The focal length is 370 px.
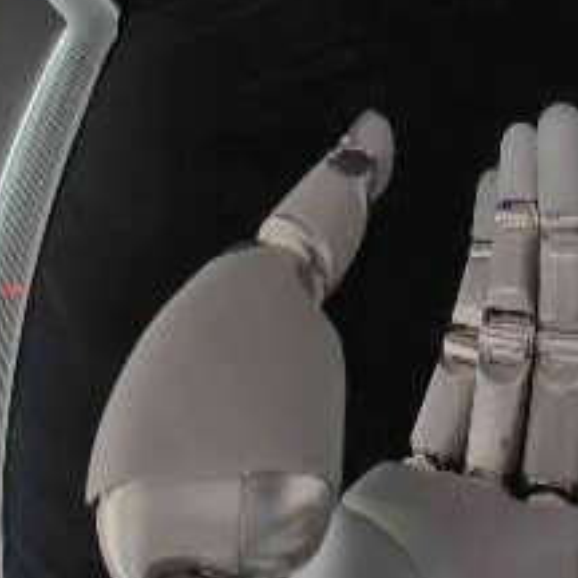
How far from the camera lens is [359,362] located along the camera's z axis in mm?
632

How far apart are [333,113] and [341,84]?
0.067m

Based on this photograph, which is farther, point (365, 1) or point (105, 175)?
point (105, 175)

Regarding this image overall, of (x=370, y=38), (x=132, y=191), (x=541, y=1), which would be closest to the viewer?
(x=541, y=1)

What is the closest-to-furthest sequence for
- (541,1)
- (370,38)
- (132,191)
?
(541,1) < (370,38) < (132,191)

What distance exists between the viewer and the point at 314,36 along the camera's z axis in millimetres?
877

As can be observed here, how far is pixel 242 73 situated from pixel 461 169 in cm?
67.9

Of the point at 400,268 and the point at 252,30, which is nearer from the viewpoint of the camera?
the point at 400,268

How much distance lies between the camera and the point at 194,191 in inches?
38.63

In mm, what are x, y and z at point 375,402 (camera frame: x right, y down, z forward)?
(142, 156, 602)

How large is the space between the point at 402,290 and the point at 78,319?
3.564 ft

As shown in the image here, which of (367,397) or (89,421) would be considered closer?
(367,397)

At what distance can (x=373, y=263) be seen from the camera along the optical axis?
2.156 feet

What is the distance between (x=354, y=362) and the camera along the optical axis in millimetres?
635

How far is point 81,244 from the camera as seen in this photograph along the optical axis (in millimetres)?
1282

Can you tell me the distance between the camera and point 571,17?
0.525 metres

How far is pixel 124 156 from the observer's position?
124.7 cm

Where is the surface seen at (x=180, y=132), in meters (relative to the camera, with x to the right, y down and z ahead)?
(-0.344, -0.370, 1.084)

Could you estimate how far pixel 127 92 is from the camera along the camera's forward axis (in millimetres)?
1370

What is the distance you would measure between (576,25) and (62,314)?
1680 mm

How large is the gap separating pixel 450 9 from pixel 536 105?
297 millimetres

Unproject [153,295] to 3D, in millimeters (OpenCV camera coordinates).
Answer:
(-366, 17, 982)

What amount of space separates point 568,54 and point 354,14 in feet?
1.739
